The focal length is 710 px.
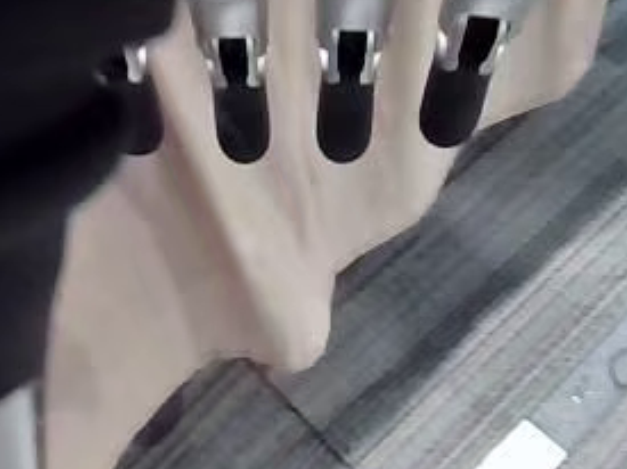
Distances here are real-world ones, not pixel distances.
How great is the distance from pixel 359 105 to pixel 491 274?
1.787 ft

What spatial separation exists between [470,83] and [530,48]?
0.372 metres

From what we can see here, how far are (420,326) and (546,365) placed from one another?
0.120 metres

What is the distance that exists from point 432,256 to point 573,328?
15.3 cm

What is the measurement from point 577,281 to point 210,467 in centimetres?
39.1

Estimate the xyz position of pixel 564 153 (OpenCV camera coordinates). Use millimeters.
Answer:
(269, -85, 770)

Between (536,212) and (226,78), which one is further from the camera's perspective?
(536,212)

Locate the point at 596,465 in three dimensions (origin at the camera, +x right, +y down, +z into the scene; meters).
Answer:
(0.243, 0.199, 0.594)

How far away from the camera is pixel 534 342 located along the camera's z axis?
65.8 centimetres

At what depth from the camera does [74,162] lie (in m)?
0.063

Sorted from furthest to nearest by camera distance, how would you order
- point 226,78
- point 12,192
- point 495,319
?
point 495,319, point 226,78, point 12,192

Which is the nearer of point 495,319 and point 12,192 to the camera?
point 12,192

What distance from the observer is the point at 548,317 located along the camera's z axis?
2.198 feet

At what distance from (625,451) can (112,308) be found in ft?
1.542

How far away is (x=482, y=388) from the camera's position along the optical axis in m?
0.640

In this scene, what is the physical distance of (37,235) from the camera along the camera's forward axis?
6.2 centimetres

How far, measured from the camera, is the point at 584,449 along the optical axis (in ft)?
1.975

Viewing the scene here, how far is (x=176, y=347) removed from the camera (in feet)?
1.283

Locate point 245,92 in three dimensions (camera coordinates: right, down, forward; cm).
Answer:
(-1.6, -3.4, 17.4)

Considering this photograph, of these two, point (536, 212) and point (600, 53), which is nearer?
point (536, 212)

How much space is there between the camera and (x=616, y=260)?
0.696 metres

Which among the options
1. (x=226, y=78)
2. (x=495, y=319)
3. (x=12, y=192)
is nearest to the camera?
(x=12, y=192)

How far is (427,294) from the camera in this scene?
2.282 feet
